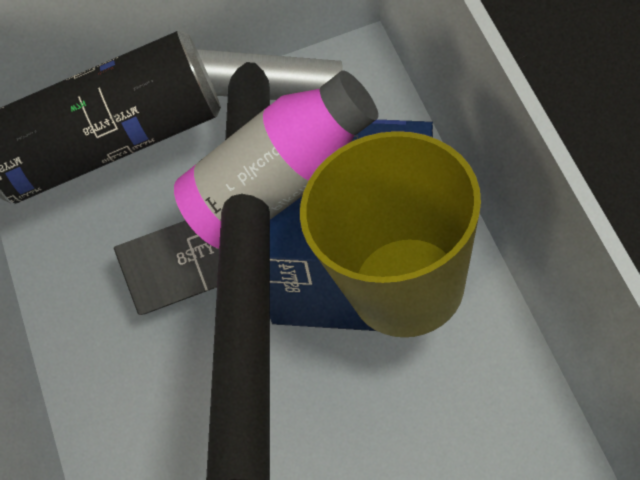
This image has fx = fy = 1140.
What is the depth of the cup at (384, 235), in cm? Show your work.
True span ≈ 9.6 cm
Edges: (367, 324), (405, 132)
Span in pixels = √((405 - 367)² + (324 - 132)²) = 196 px
Depth = focal length · true span / span in pixels = 1140 · 9.6 / 196 = 55.8 cm
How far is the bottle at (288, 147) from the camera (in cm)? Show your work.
True span ≈ 11.4 cm
Edges: (190, 226), (364, 87)
Span in pixels = √((364 - 190)² + (226 - 87)²) = 223 px
Depth = focal length · true span / span in pixels = 1140 · 11.4 / 223 = 58.3 cm
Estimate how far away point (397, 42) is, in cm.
75.5
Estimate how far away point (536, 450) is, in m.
0.63
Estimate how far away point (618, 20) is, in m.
0.77
